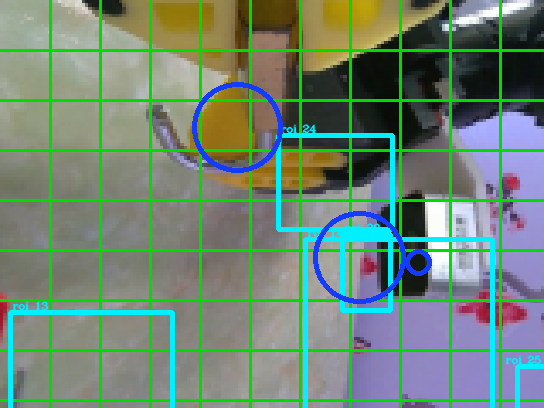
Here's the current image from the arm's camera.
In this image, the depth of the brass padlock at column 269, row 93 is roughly 8.4 cm.
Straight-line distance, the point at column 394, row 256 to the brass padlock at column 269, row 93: 11.0 cm.
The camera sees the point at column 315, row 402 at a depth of 58.4 cm.
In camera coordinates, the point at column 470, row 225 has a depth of 14.5 cm.
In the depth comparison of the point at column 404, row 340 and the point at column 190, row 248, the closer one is the point at column 190, row 248.
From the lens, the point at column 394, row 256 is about 16.5 cm away.
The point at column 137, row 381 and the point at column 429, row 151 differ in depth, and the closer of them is the point at column 429, row 151.
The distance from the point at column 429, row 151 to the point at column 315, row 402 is 54.3 cm.
